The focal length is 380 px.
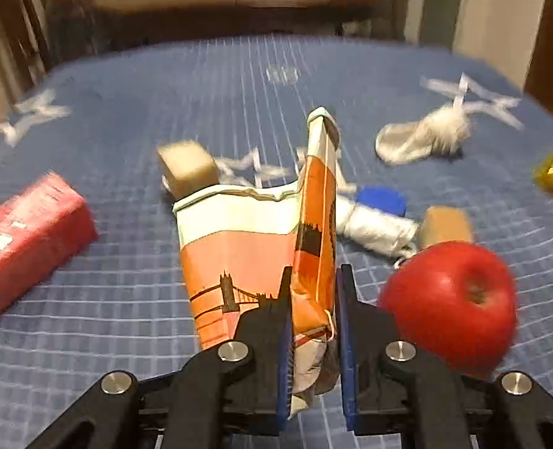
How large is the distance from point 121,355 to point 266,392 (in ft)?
0.52

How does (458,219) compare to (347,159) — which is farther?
(347,159)

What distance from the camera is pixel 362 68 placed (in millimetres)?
499

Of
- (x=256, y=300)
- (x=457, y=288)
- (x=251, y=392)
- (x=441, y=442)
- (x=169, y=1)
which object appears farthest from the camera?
(x=169, y=1)

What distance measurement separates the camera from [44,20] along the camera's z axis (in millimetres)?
1605

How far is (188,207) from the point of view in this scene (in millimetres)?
136

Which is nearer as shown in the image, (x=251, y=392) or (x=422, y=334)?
(x=251, y=392)

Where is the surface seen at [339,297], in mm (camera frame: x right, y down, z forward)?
(17, 21, 104)

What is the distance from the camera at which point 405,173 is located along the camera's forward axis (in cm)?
31.9

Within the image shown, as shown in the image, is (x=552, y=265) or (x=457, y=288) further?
(x=552, y=265)

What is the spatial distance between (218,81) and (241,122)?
0.386 feet

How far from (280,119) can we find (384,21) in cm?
191.0

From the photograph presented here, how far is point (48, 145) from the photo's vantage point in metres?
0.36

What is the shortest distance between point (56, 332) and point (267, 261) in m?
0.17

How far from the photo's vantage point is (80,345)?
0.20m

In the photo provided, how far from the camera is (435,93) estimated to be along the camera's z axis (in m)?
0.45

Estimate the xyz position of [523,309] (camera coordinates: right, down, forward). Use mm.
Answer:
(160, 61, 208)

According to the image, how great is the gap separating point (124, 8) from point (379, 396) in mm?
1134

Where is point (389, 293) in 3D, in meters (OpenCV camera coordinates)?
(0.053, 0.034, 0.174)

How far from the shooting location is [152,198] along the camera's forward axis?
29.5 cm

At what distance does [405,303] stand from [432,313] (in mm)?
14

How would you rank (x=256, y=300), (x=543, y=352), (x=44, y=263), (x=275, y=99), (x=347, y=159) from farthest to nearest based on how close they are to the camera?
(x=275, y=99), (x=347, y=159), (x=44, y=263), (x=543, y=352), (x=256, y=300)

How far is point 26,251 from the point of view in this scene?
0.21 metres
